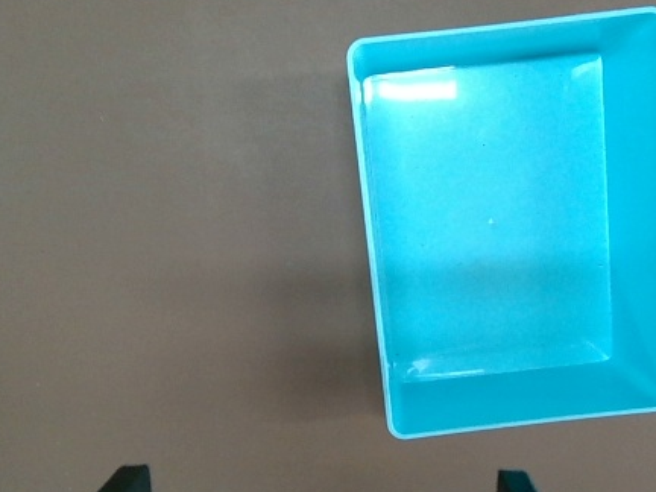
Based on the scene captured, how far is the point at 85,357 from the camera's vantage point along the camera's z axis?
0.588 m

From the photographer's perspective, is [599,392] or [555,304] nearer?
[599,392]

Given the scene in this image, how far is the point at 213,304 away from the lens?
1.884 ft

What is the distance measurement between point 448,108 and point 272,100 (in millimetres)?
161

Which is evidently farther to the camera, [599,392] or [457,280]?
[457,280]

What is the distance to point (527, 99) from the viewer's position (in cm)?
53.3

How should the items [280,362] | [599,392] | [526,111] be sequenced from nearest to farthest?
[599,392], [526,111], [280,362]

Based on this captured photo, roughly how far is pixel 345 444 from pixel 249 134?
317 millimetres

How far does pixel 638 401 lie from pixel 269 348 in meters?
0.338

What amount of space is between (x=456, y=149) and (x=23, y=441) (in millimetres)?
517

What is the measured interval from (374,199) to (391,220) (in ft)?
0.084

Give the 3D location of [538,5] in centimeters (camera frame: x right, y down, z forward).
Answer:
(18.9, -21.6, 52.3)

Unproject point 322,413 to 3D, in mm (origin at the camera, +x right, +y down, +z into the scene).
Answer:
(-5, 168, 582)

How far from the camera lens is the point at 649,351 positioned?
19.17 inches

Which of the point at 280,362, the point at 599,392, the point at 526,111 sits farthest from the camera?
the point at 280,362

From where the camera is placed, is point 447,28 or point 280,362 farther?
point 280,362

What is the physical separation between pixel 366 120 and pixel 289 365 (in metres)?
0.246

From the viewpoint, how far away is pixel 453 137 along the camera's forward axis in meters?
0.542

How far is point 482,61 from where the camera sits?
52.0cm

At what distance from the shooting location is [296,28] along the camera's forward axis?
53.8cm

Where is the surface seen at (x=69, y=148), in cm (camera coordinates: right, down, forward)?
(-23.9, -9.0, 56.3)

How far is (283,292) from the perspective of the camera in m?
0.569

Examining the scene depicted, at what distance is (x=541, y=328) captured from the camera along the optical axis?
558 millimetres
